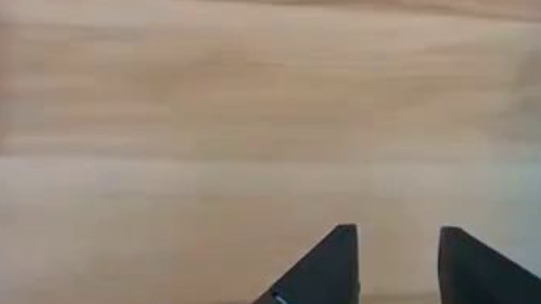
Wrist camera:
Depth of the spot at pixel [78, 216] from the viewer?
approx. 145mm
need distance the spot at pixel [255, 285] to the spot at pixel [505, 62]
approx. 101mm
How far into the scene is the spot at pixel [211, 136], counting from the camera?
approx. 148mm
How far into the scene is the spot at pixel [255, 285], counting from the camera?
approx. 145mm
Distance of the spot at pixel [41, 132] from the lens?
approx. 146mm
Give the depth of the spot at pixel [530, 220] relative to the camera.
approx. 148mm
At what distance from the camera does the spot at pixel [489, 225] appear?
approx. 148mm
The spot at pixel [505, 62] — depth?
approx. 151mm
